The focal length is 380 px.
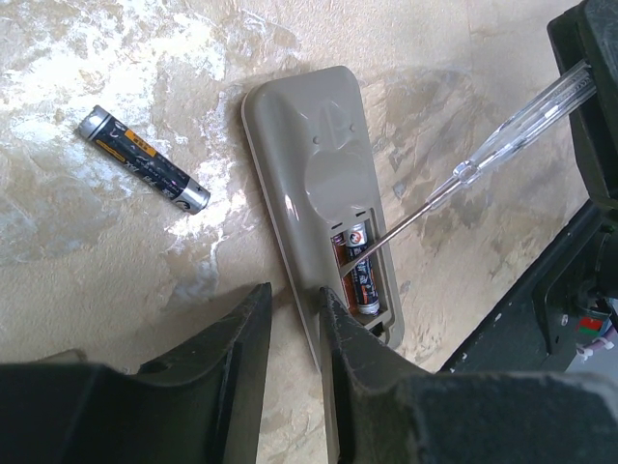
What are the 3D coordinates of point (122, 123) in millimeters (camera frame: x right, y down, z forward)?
(-57, -33, 110)

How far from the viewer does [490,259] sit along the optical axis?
25.4 cm

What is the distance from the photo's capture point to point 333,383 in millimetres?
80

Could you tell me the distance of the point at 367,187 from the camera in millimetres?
148

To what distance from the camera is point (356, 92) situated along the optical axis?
0.141 meters

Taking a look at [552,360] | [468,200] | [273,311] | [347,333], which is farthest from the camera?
[552,360]

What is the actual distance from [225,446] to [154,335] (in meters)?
0.070

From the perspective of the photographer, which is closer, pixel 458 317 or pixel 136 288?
pixel 136 288

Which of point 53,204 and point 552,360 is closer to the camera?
point 53,204

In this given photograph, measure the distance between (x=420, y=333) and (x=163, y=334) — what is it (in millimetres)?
147

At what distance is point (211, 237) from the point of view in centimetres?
13.8

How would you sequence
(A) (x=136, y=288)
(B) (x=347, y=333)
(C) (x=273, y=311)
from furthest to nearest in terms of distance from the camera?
(C) (x=273, y=311) → (A) (x=136, y=288) → (B) (x=347, y=333)

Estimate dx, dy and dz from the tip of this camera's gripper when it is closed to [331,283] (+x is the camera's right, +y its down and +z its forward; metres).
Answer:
(0.015, -0.005, 0.002)

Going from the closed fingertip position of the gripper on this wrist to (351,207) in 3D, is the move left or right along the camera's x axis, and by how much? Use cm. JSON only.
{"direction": "right", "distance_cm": 2.3}

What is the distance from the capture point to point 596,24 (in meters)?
0.129

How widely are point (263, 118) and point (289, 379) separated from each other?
4.43 inches

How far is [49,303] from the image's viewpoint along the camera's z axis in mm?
112

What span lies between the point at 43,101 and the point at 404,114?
147 mm

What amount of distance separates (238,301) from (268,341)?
2.0cm

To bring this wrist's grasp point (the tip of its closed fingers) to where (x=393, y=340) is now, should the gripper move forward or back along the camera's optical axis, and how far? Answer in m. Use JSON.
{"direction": "forward", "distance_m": 0.029}

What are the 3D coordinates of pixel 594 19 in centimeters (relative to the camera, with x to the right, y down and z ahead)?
(9.7, -7.5, 12.9)

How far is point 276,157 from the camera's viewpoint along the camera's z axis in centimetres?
12.7

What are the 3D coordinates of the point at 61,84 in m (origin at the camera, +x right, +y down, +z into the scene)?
(-0.072, -0.043, 0.105)

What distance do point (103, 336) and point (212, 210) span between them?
5.5 centimetres

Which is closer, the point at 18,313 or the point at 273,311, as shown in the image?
the point at 18,313

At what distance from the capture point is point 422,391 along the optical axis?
32 millimetres

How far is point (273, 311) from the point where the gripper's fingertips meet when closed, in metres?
0.016
